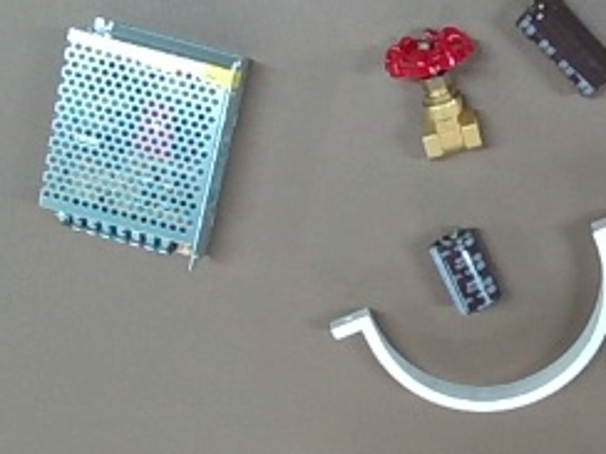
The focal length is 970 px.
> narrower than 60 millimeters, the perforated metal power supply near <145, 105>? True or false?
False
